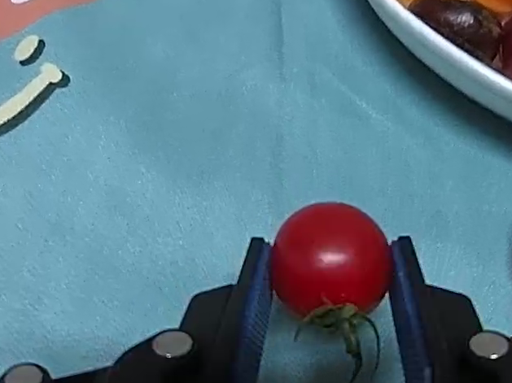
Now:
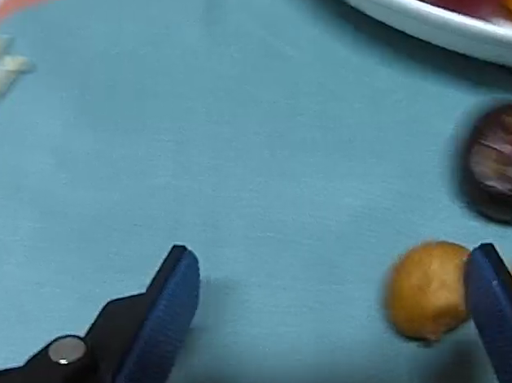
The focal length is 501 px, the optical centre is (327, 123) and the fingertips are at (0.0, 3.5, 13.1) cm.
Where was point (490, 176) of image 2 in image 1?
out of view
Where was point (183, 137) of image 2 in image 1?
[245, 191]
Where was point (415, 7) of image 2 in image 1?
[490, 77]
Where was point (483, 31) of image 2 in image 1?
out of view
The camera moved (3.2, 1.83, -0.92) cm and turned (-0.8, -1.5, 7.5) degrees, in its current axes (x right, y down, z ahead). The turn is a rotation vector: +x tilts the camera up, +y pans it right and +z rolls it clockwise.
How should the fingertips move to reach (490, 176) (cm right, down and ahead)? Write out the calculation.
Match in image 1: out of view, so can't triangulate
Depth ≈ 14.9 cm
Right of the camera ≈ 5.0 cm
Down from the camera ≈ 1.7 cm
From the fingertips = (right, down, depth) - fingertips = (5.0, 1.7, 14.9) - (0.0, 3.5, 13.1) = (5.0, -1.8, 1.8) cm
Between the fingers? no
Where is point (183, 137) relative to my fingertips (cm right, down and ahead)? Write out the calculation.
Match in image 1: (245, 191)
Lens distortion: small
With the camera's turn undone = (245, 191) rotated by (0.8, 1.5, -7.5) degrees = (268, 193)
Parallax in x = 268 - 183 = 85 px
Pixels from centre = 268 - 327 = -59 px
Depth = (focal length × move right - pixels from centre × move ahead) / parallax = (501 × 3.2 - (-59) × (-0.92)) / 85 = (1603.2 - 54.28) / 85 = 1548.92 / 85 = 18.2 cm
Right of the camera ≈ -5.4 cm
Down from the camera ≈ 0.5 cm
From the fingertips = (right, down, depth) - fingertips = (-5.4, 0.5, 18.2) - (0.0, 3.5, 13.1) = (-5.4, -3.0, 5.1) cm
Between the fingers? no
